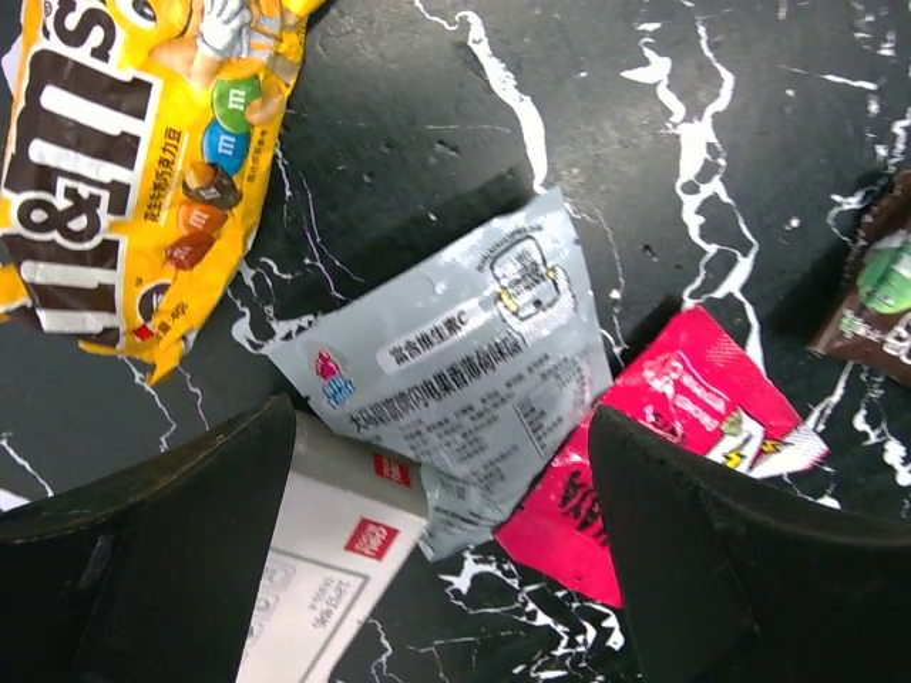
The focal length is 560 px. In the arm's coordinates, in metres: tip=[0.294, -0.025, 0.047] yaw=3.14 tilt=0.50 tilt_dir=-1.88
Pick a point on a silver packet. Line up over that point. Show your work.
Silver packet: pixel (466, 366)
Spot straight below the gripper: (435, 406)
Gap right in the image: about 0.009 m
Gap up in the image: about 0.011 m
Image right, in the arm's axes = (cos(yaw), sin(yaw)) = (cos(3.14), sin(3.14)) = (-1.000, 0.002)
Image up, in the arm's axes = (-sin(yaw), cos(yaw)) = (-0.002, -1.000)
Move = gap right * image right + gap up * image up = 0.009 * (-1.000, 0.002) + 0.011 * (-0.002, -1.000) = (-0.009, -0.011) m
Goal = tip + move = (0.294, -0.025) + (-0.009, -0.011) = (0.285, -0.036) m
Distance to move = sqrt((-0.009)^2 + (-0.011)^2) = 0.014 m
Already lined up (within 0.02 m)? 0.014 < 0.02, so yes
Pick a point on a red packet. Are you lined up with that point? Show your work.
Red packet: pixel (693, 387)
Spot straight below the gripper: (435, 406)
Gap right in the image: about 0.088 m
Gap up in the image: about -0.009 m, ignoring height (the point only appears above the landing spot because of the viewpoint)
Image right, in the arm's axes = (cos(yaw), sin(yaw)) = (cos(3.14), sin(3.14)) = (-1.000, 0.002)
Image up, in the arm's axes = (-sin(yaw), cos(yaw)) = (-0.002, -1.000)
Move = gap right * image right + gap up * image up = 0.088 * (-1.000, 0.002) + (-0.009) * (-0.002, -1.000) = (-0.088, 0.009) m
Goal = tip + move = (0.294, -0.025) + (-0.088, 0.009) = (0.206, -0.016) m
Distance to move = sqrt((-0.088)^2 + 0.009^2) = 0.088 m
Lined up (within 0.02 m)? 0.088 >= 0.02, so no
